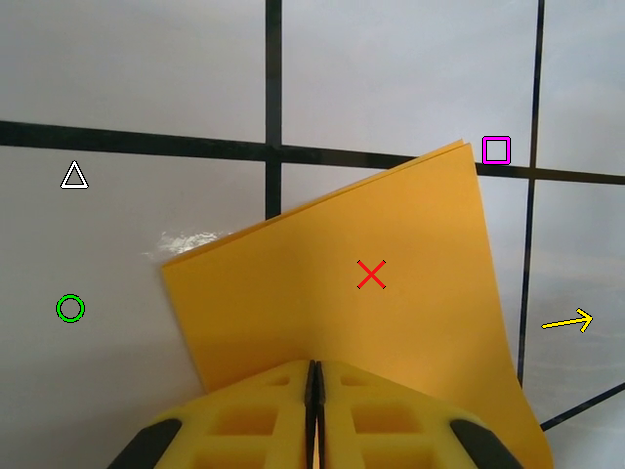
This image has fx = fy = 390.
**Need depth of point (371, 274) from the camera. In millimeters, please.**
103 mm

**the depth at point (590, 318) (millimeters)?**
166 mm

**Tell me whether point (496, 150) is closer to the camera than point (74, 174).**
no

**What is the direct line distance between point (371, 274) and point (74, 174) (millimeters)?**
71 mm

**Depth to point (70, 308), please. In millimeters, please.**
69 mm

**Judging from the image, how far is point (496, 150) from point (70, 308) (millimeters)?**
125 mm

